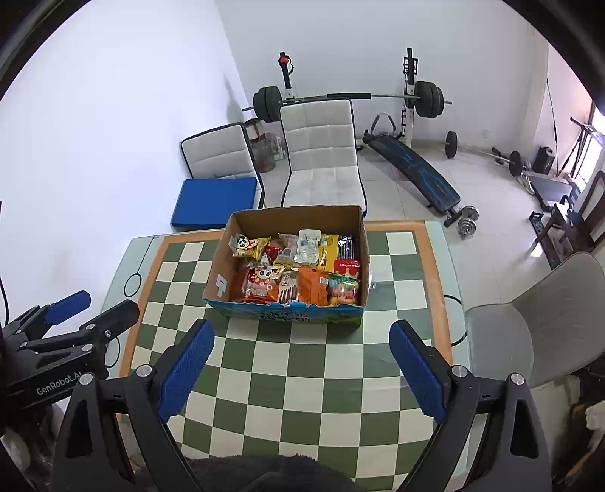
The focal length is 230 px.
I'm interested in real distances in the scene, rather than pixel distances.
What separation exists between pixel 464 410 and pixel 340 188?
1154 mm

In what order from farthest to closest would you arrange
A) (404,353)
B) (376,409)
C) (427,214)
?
(427,214) → (376,409) → (404,353)

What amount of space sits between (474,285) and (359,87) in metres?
1.71

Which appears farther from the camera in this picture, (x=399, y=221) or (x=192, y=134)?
(x=192, y=134)

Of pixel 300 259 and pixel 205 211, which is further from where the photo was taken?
pixel 205 211

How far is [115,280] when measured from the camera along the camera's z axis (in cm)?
67.5

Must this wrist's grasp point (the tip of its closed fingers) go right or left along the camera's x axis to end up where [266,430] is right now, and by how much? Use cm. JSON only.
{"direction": "left", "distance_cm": 7.0}

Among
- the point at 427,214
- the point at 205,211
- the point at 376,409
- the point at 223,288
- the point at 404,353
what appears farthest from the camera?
the point at 427,214

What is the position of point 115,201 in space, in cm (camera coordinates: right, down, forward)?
(-72.8, -21.9, 68.0)

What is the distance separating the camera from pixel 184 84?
0.93m

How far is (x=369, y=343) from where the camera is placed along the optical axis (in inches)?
17.16

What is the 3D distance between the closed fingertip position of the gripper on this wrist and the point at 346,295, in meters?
0.33

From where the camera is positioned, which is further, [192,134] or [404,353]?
[192,134]

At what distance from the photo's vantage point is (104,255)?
64.4 cm

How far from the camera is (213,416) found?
0.39 metres

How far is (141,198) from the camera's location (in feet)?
2.72

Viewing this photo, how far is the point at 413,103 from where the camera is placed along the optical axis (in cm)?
132.7

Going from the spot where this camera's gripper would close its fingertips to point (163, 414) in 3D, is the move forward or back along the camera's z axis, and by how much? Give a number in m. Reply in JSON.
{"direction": "back", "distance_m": 0.073}

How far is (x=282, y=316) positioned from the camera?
0.46 metres

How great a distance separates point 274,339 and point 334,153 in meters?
1.04

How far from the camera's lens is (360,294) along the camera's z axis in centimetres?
45.1

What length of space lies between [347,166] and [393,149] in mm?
695

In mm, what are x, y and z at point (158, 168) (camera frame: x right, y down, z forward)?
(-681, -422, 904)

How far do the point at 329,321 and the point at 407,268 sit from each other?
8.92 inches

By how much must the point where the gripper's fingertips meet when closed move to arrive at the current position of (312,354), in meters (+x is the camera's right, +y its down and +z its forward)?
(0.019, 0.158, 0.315)

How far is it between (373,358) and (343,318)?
0.10 meters

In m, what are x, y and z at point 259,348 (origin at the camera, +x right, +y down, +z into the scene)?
(-0.090, 0.193, 0.467)
